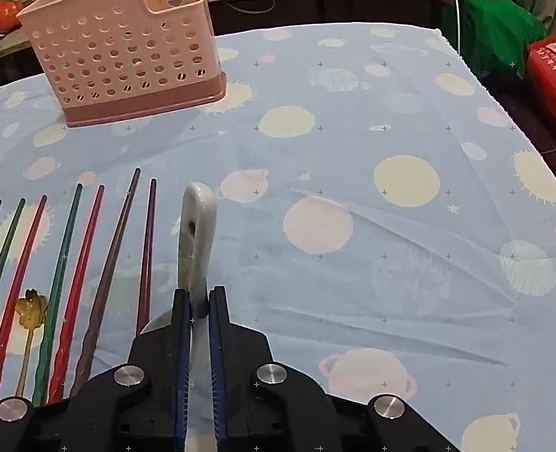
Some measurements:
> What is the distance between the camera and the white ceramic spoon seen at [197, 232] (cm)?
Approximately 10.2 centimeters.
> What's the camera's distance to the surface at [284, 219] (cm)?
Approximately 25.6 centimeters.
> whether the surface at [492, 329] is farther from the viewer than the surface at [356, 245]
No.
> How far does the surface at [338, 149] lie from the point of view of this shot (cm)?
Approximately 30.1 centimeters.
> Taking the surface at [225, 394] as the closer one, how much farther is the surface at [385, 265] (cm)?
Approximately 15.6 centimeters.
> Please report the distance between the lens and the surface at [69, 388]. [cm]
Approximately 18.2 centimeters.
